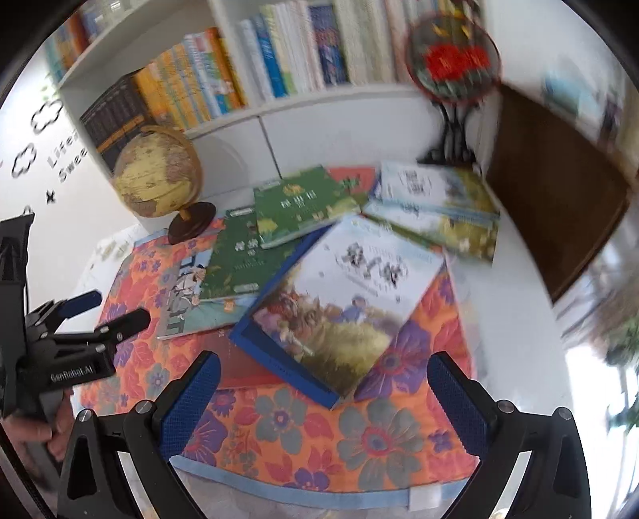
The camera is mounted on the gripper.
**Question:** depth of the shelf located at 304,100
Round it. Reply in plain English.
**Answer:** Looks like 15 inches.

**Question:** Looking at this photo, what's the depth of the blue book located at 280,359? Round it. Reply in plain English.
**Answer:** Estimated at 11 inches.

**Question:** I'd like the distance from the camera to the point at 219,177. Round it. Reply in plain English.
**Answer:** Maybe 21 inches.

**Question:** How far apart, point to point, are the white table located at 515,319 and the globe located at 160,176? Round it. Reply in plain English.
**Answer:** It's about 24 inches.

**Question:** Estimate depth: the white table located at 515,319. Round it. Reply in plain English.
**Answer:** Roughly 10 inches from the viewpoint.

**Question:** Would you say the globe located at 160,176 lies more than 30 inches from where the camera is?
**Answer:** no

